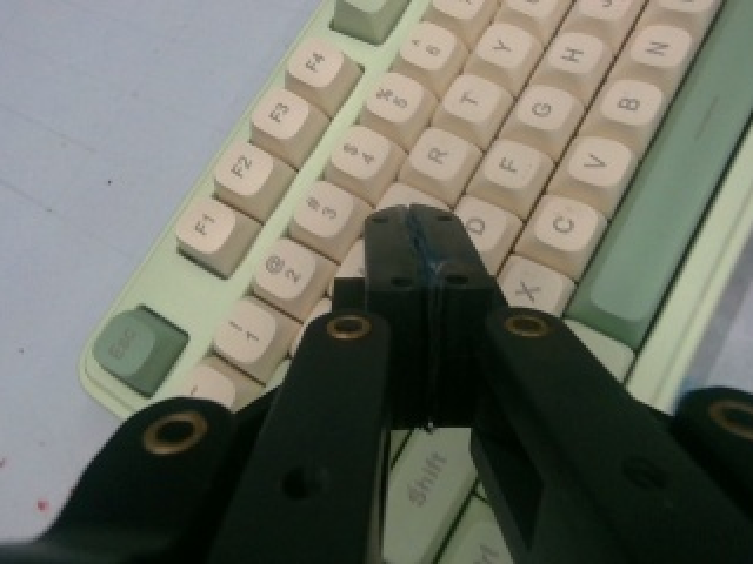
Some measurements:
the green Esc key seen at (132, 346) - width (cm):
1.9
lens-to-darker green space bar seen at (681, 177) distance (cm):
12.3
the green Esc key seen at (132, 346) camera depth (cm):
13.2
